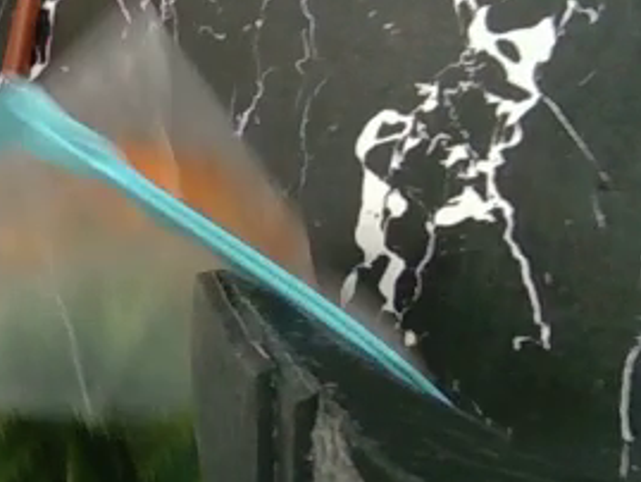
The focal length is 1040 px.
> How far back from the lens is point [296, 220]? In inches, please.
14.8 in.
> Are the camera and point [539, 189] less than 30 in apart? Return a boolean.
True
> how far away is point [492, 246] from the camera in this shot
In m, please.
0.336 m.
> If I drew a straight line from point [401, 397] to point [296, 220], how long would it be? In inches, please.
10.9 in.
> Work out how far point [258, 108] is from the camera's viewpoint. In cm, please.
38.6 cm.
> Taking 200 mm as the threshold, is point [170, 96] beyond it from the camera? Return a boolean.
True
